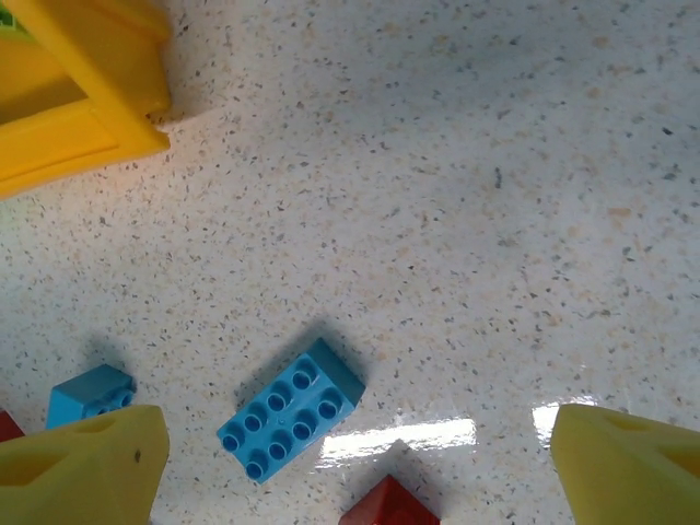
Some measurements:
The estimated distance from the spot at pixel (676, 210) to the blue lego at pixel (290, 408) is 16.7 cm.
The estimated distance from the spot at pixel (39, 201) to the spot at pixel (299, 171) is 14.9 cm.
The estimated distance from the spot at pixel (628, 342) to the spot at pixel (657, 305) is 1.7 cm.
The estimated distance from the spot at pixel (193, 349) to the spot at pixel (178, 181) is 8.3 cm.
